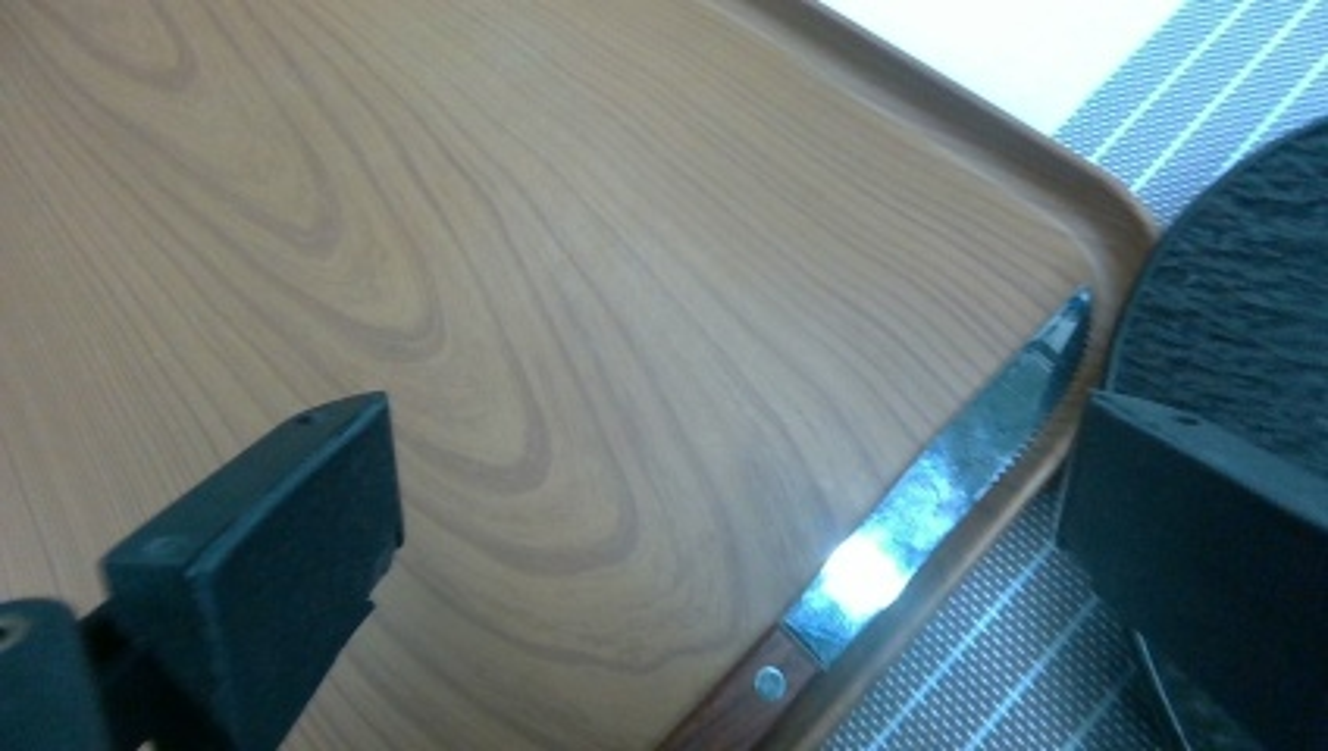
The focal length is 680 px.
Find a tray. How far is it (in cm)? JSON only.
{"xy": [681, 248], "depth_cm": 17.8}
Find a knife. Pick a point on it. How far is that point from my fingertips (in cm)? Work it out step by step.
Where the fingertips would meet: pixel (716, 414), depth ~ 11.2 cm
Knife: pixel (969, 455), depth ~ 15.1 cm
Ahead = object depth - fingertip depth = 15.1 - 11.2 = 3.9 cm
Right of the fingertips ~ 5.9 cm
Down from the fingertips ~ 1.1 cm
Straight-line distance = sqrt(ahead**2 + right**2 + down**2) = sqrt(3.9**2 + 5.9**2 + 1.1**2) = 7.2 cm
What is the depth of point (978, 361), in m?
0.160
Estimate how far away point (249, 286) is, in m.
0.188
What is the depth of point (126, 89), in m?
0.220
